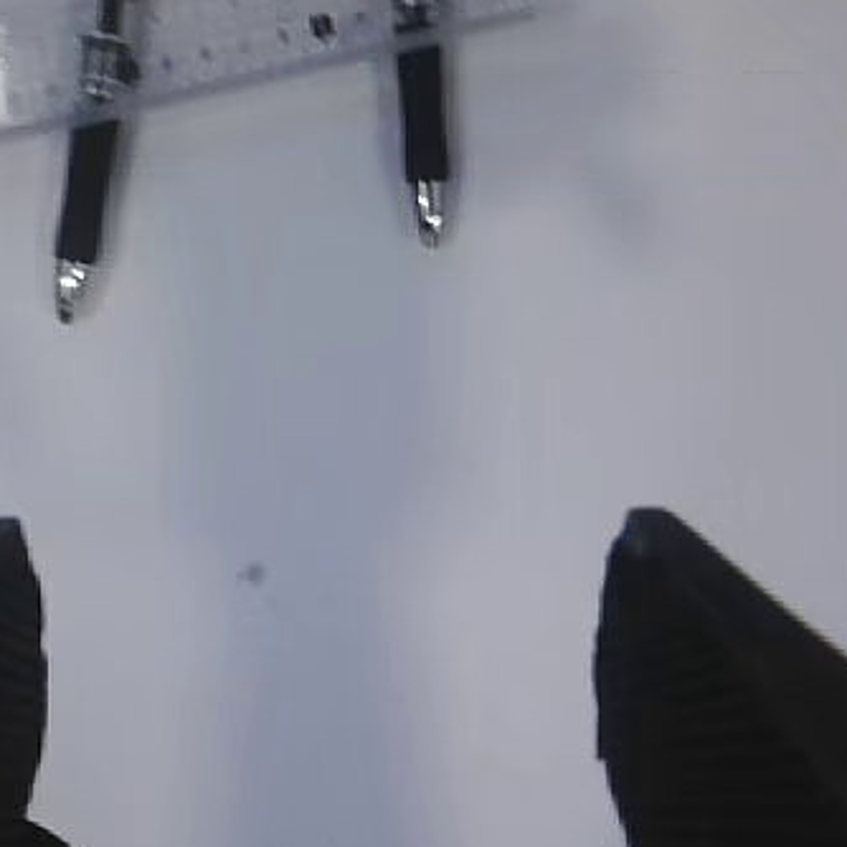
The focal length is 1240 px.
Operator: The ruler at (x=242, y=29) - right of the hand or not? Return a boolean.
Robot: false
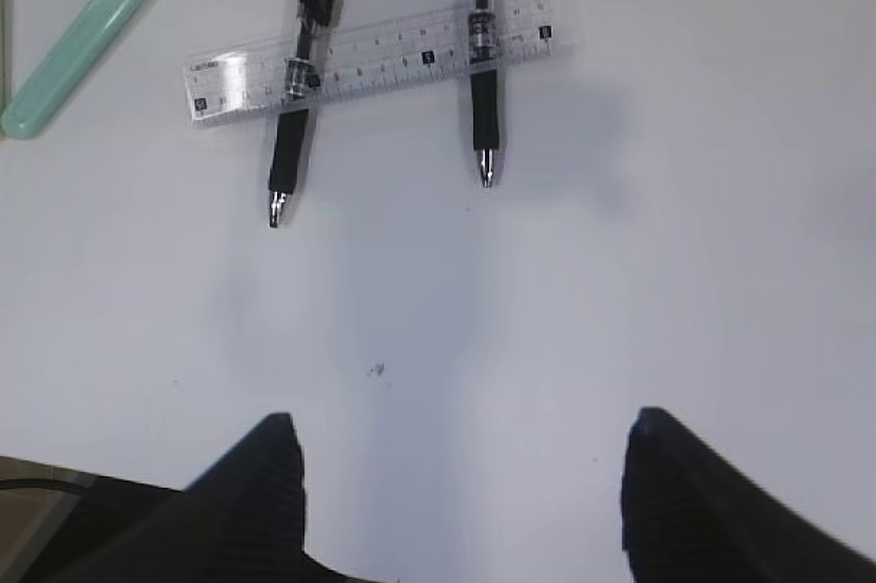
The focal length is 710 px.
Operator: The ruler at (x=375, y=49) - right of the hand or not? Return a boolean.
Robot: false
